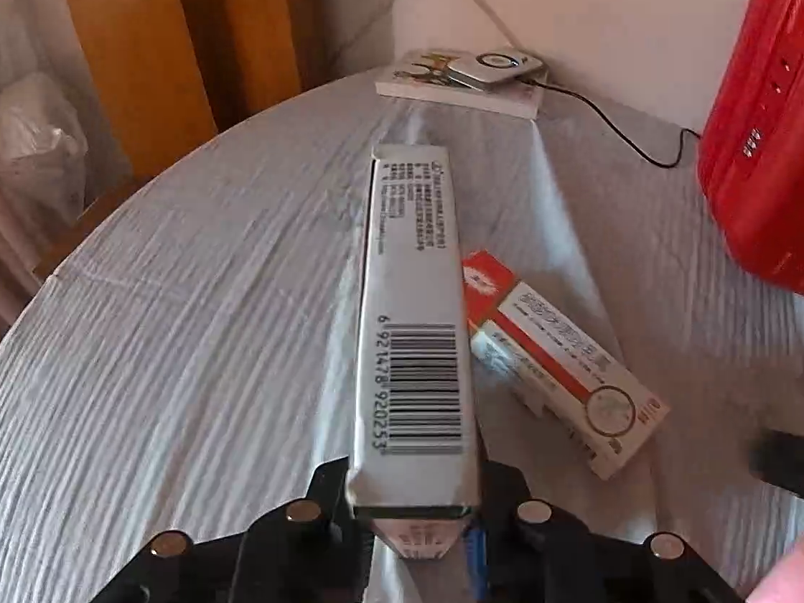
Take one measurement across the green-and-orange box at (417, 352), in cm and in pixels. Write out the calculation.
Physical size: about 2.2 cm
Edge pixels: (357, 352), (469, 352)
Apparent size = 469 - 357 = 112 px
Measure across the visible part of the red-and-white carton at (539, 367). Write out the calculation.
Physical size: about 4.2 cm
Edge pixels: (516, 391), (579, 327)
Apparent size = sqrt((579 - 516)^2 + (391 - 327)^2) = 90 px
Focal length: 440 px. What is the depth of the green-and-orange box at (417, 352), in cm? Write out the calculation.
Distance from the camera = focal length * physical size / apparent size = 440 * 2.2 / 112 = 8.6 cm
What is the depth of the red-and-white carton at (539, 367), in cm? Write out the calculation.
Distance from the camera = focal length * physical size / apparent size = 440 * 4.2 / 90 = 20.5 cm
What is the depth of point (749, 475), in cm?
17.5
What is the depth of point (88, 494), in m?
0.18
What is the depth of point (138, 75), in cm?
43.1
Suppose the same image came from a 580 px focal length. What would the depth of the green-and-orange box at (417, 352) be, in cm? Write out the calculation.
Distance from the camera = focal length * physical size / apparent size = 580 * 2.2 / 112 = 11.4 cm
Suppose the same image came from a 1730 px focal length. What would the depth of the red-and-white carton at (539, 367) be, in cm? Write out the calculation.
Distance from the camera = focal length * physical size / apparent size = 1730 * 4.2 / 90 = 80.7 cm
